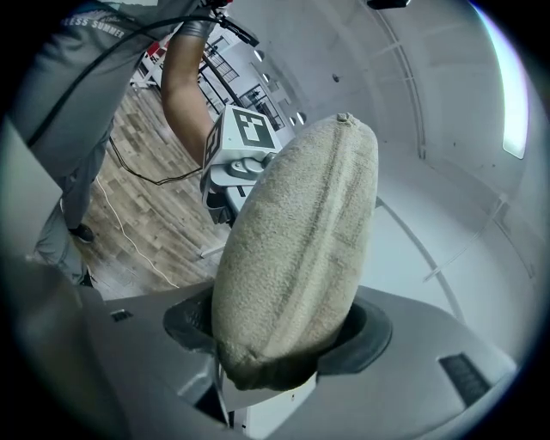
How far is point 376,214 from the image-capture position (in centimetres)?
136.6

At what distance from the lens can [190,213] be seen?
1.392 m

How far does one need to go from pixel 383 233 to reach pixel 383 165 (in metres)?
1.515

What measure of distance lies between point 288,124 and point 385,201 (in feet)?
17.445

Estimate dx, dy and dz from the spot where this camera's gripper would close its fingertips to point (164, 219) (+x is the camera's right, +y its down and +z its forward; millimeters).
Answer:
(-1082, -25, 963)

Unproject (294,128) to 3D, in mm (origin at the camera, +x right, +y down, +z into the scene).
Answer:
(896, -3880, 5028)

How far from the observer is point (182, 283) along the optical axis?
98.4 cm

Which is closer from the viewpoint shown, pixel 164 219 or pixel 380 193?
pixel 164 219

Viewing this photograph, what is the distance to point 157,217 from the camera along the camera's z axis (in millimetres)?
1009

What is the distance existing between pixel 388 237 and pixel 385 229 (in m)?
0.123

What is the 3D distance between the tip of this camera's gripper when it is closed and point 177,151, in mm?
2177

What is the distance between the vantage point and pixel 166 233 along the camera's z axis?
1.041m

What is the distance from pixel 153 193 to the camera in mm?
1034

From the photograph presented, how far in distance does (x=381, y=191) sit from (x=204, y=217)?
245.9cm

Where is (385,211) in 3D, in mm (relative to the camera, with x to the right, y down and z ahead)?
(1368, -61, 1306)

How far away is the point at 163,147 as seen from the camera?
4.208 feet

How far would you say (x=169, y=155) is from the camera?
1348 millimetres

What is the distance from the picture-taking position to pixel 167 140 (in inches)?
53.36

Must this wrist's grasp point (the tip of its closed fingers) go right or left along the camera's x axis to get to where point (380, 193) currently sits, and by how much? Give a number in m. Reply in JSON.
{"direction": "right", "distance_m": 1.491}

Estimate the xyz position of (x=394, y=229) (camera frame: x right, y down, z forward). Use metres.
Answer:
(1.302, 0.133, 1.109)

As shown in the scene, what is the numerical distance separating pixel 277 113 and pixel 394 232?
6.118 metres

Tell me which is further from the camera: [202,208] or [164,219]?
[202,208]

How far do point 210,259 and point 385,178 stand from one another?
273.2 cm
